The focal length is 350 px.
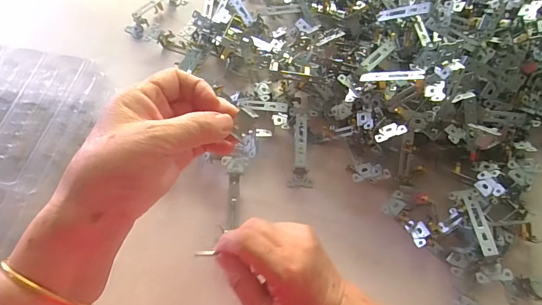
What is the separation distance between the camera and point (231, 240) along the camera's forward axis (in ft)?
1.011

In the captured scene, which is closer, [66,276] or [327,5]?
[66,276]

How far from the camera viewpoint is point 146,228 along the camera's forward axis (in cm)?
43.7

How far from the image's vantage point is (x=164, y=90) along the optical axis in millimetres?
285

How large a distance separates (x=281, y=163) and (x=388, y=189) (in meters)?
0.136

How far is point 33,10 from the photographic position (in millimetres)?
1028

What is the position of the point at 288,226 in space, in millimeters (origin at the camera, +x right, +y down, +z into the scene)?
(17, 70, 334)

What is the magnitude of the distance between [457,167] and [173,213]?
34.4 centimetres

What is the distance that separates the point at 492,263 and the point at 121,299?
0.398 m

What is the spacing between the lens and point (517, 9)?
16.26 inches

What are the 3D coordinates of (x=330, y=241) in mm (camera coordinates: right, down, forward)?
(71, 105, 413)

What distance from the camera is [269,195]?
43.4 centimetres

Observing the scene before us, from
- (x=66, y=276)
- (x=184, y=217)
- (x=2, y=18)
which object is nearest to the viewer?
(x=66, y=276)

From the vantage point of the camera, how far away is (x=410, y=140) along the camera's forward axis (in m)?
0.404

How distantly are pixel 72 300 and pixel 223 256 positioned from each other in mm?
115

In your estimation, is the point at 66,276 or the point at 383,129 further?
the point at 383,129

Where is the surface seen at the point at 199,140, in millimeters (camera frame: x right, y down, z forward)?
(-51, -9, 263)

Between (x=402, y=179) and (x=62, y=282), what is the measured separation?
34.2cm

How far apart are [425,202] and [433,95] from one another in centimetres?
12.3

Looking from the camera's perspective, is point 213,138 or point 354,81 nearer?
point 213,138

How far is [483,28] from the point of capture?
0.416 metres

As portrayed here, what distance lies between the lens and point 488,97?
405mm

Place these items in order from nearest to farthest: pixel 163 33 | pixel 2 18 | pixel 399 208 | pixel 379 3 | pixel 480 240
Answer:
pixel 480 240 < pixel 399 208 < pixel 379 3 < pixel 163 33 < pixel 2 18
